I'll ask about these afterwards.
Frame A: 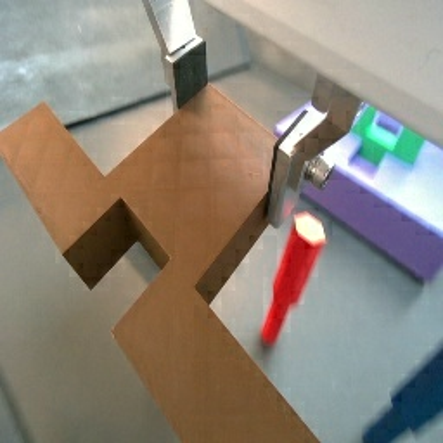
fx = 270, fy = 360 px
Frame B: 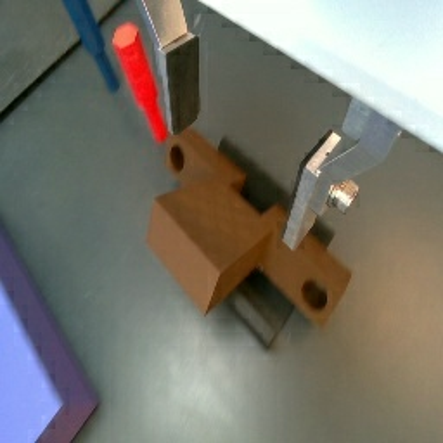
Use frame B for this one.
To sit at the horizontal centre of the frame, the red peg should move right.
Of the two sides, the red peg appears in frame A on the right.
